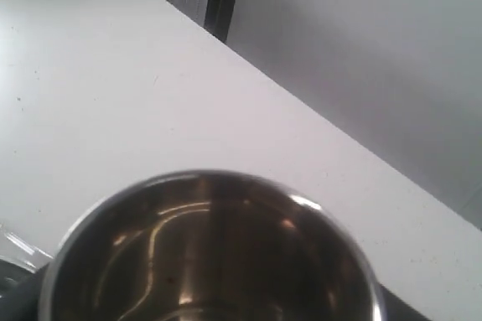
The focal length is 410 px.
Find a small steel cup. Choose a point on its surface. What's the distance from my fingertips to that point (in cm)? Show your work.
Where the fingertips would meet: at (210, 294), depth ~ 12.0 cm
Small steel cup: at (198, 243), depth ~ 12.3 cm
Ahead = object depth - fingertip depth = 12.3 - 12.0 = 0.3 cm
Right of the fingertips ~ -0.4 cm
Down from the fingertips ~ -1.4 cm
Straight-line distance = sqrt(ahead**2 + right**2 + down**2) = sqrt(0.3**2 + (-0.4)**2 + (-1.4)**2) = 1.5 cm
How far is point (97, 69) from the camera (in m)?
0.497
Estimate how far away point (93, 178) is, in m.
0.381
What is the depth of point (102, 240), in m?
0.103
